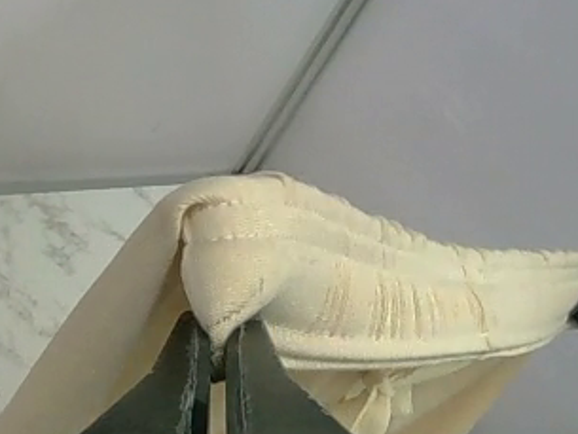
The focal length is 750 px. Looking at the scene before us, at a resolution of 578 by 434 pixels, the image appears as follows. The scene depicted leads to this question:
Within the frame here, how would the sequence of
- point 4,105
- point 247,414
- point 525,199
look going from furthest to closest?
1. point 525,199
2. point 4,105
3. point 247,414

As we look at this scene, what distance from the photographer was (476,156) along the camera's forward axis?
96.6 centimetres

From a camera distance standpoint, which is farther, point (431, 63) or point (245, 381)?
point (431, 63)

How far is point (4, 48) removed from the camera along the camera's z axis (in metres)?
0.795

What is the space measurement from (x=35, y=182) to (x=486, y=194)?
0.584 m

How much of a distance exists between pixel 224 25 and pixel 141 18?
13.1 cm

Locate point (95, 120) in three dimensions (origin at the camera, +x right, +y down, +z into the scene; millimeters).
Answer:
(-253, -126, 955)

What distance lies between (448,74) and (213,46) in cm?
30.9

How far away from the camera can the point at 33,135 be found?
0.910m

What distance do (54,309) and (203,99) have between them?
1.257ft

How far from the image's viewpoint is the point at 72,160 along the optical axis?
3.231 feet

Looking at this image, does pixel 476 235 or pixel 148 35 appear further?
pixel 476 235

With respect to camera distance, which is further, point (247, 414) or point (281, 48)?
point (281, 48)

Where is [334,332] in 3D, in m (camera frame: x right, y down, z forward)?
(0.011, 0.028, 0.180)

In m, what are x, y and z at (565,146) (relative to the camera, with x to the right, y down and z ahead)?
(0.318, -0.081, 0.888)

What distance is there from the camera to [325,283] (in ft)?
0.550

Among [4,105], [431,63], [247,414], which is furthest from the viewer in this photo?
[431,63]

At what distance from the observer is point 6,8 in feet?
2.497

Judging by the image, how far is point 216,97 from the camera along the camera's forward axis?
3.492 feet

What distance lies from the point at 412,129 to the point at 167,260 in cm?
91.1

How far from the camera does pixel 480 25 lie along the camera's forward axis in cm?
94.7

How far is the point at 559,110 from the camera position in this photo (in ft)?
2.921

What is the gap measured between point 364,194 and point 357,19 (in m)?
0.248
